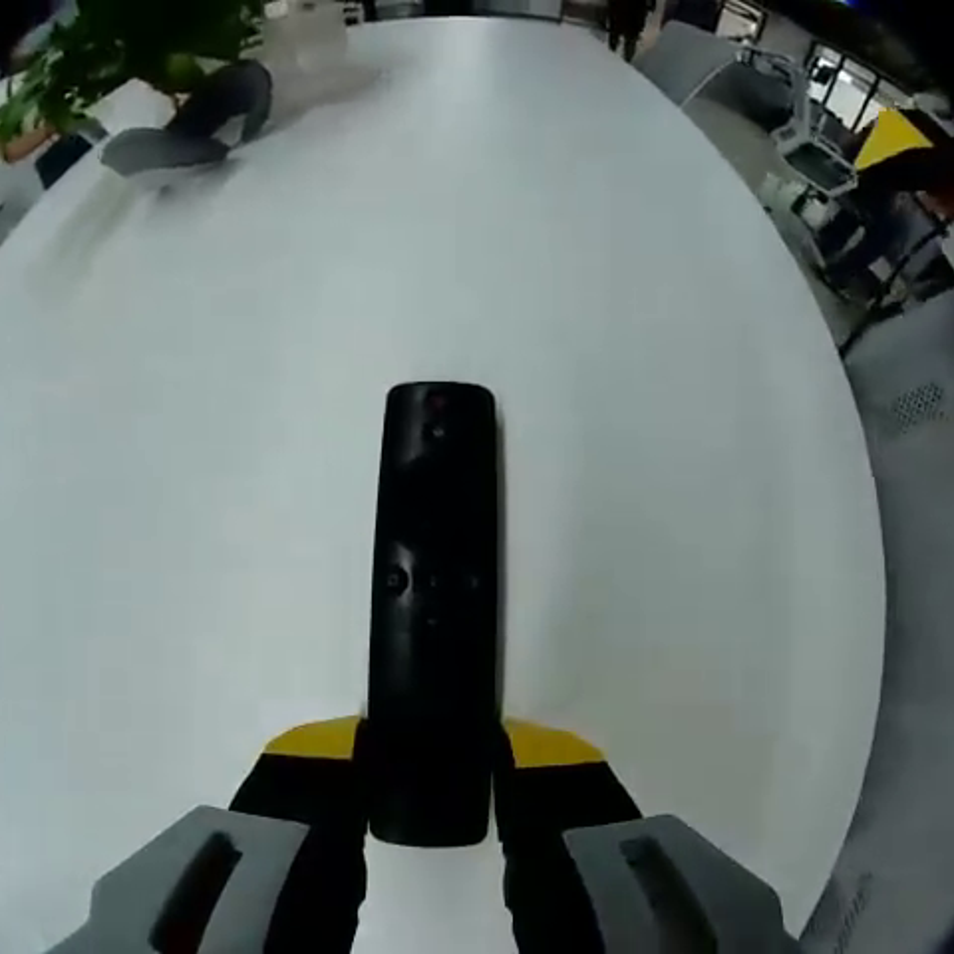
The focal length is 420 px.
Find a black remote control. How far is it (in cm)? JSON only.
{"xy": [432, 724], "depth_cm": 10.4}
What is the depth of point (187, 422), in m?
0.16
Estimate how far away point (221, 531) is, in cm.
14.6
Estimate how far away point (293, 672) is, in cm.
13.1
